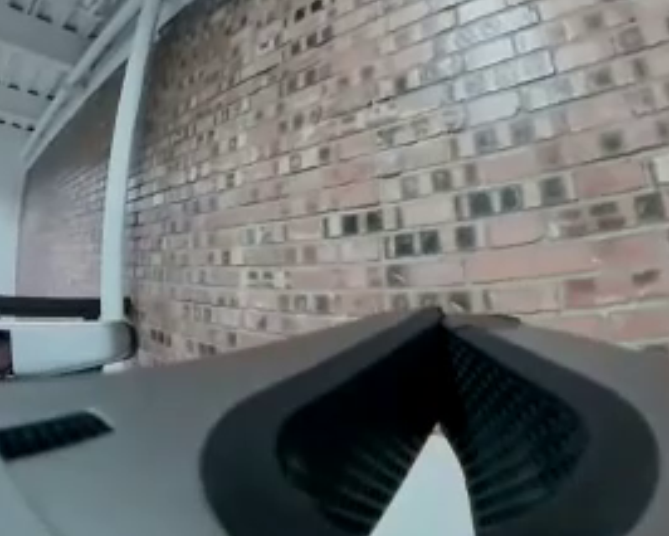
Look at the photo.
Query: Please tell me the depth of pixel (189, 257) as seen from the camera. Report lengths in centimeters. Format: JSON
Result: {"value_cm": 145.3}
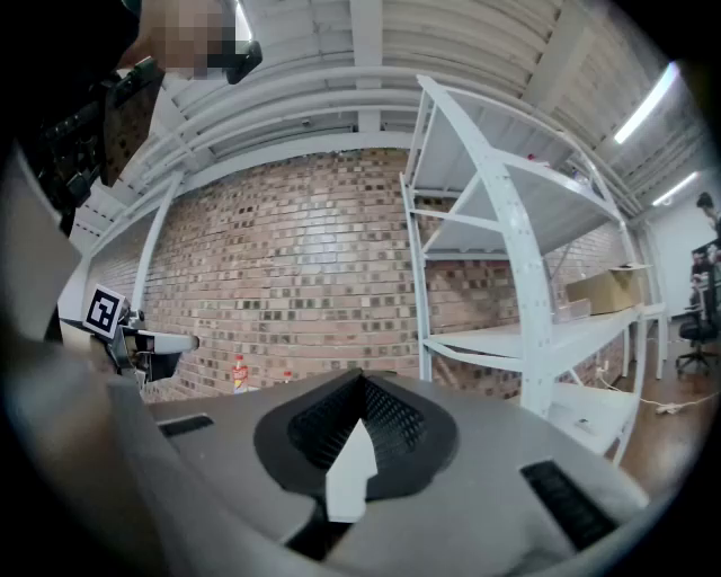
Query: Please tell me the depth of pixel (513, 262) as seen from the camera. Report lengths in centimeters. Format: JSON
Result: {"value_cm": 23.1}
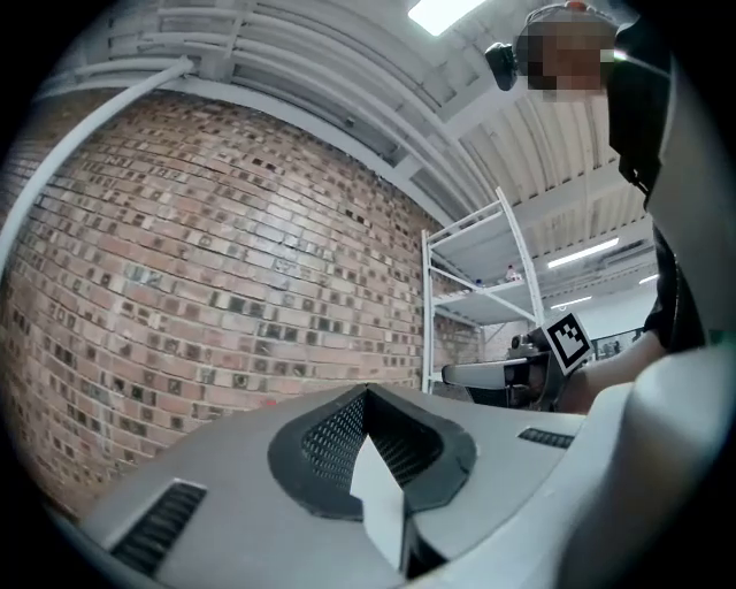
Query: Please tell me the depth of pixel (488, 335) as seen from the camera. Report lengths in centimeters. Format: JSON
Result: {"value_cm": 157.1}
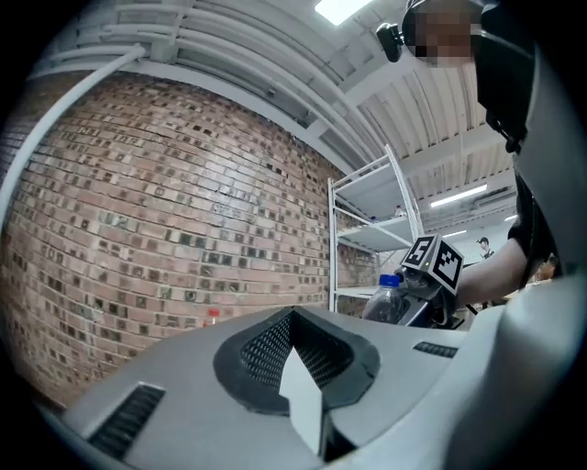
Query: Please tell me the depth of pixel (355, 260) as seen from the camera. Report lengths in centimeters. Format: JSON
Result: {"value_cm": 132.6}
